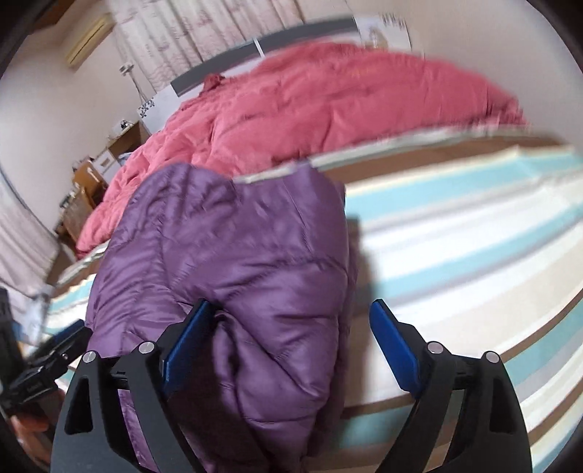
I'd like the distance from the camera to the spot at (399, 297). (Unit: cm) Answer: 15.6 centimetres.
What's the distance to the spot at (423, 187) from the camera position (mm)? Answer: 211 millimetres.
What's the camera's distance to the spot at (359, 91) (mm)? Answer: 507 millimetres.
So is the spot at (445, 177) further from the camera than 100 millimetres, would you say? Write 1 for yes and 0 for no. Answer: 1
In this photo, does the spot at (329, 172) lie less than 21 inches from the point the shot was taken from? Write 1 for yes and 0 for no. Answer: 1
